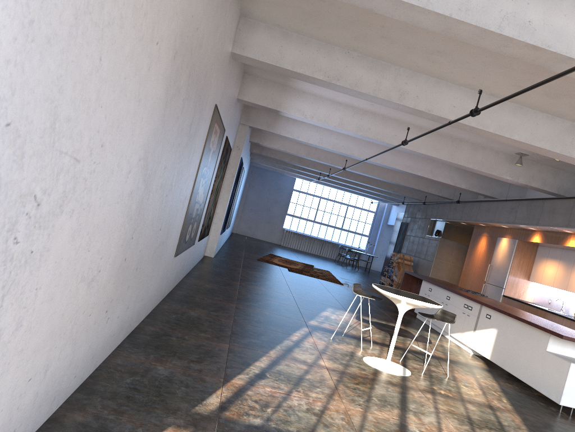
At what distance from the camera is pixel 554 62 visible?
4.49 meters

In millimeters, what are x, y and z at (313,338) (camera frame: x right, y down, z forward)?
(61, 1512, 6723)

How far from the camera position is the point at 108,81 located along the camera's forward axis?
94.0 inches

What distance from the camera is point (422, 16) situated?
428 cm

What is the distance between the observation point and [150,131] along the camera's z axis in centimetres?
348

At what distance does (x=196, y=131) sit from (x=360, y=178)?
13.5 metres

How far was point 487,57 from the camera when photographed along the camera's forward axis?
597 centimetres

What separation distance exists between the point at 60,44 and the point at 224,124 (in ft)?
22.9

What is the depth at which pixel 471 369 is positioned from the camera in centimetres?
756

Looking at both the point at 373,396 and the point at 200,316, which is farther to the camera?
the point at 200,316

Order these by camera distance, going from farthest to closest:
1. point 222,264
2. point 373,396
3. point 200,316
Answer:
point 222,264
point 200,316
point 373,396

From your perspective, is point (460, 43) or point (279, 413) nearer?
point (279, 413)

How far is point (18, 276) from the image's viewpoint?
1.97 m

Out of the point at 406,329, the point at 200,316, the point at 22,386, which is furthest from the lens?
the point at 406,329

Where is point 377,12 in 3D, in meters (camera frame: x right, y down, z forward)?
(0.61, -1.91, 4.44)

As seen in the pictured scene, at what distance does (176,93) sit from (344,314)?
635 cm

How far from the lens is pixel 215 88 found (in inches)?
244

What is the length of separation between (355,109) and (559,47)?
586 cm

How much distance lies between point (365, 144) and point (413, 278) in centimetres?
369

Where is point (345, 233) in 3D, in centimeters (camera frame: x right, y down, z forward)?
(193, 36, 2640)

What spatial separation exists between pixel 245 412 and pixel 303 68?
4.80m

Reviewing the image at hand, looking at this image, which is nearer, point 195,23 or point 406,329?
point 195,23

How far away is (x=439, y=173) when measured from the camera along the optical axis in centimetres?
1319
